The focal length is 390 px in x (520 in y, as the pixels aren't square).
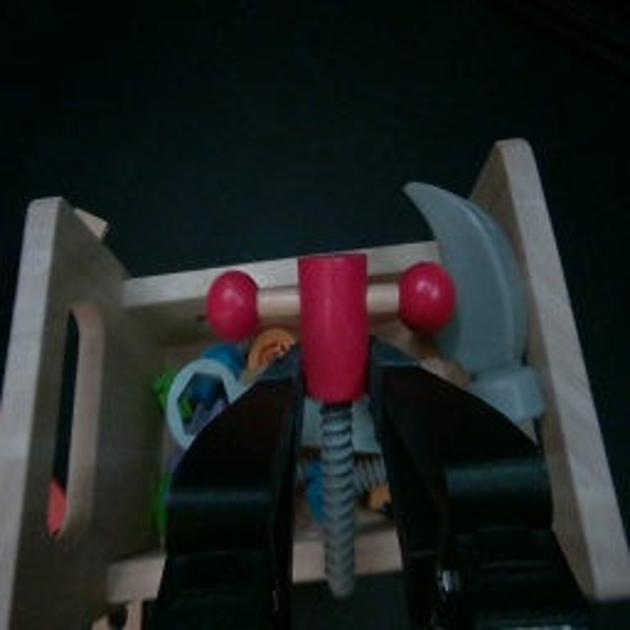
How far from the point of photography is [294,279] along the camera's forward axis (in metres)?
0.194

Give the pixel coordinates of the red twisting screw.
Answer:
[330, 370]
